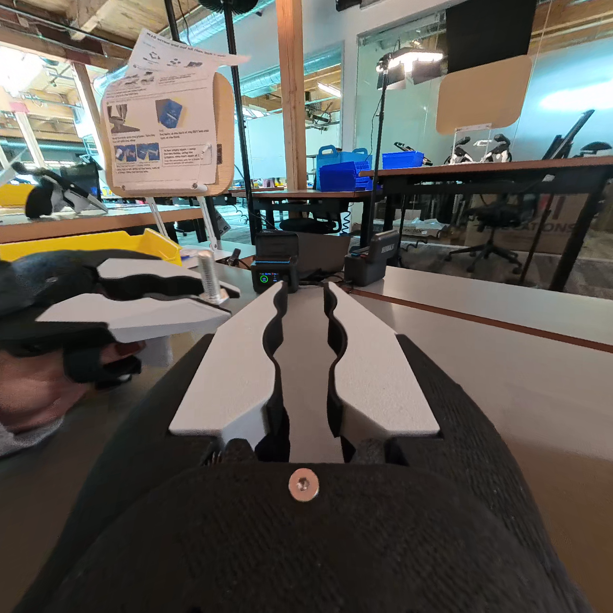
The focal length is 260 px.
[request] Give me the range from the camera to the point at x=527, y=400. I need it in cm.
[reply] 21.3 centimeters, roughly.
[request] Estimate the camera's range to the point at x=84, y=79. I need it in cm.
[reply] 463.6 centimeters, roughly.
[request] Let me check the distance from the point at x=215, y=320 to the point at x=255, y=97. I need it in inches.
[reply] About 232.6 inches apart.
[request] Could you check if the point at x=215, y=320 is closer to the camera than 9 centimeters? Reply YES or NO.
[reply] NO
